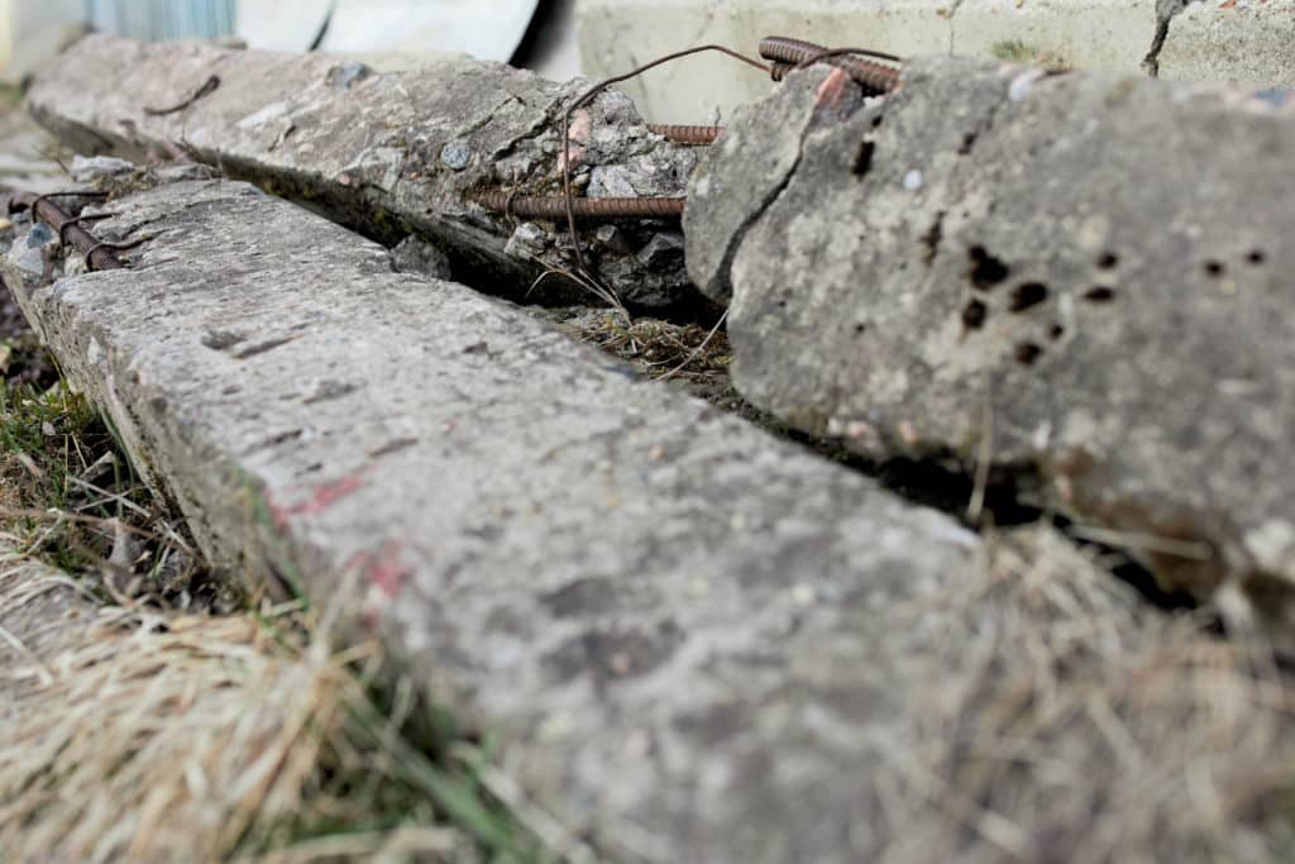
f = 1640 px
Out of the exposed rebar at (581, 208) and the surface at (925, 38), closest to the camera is the exposed rebar at (581, 208).
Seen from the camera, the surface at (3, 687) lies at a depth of 102.6 cm.
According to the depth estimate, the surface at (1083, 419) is 90.7 cm from the camera.
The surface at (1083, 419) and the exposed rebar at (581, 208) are 50.4 cm apart.
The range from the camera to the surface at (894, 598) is 87.4 cm.
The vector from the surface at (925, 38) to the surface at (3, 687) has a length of 97.4 cm.
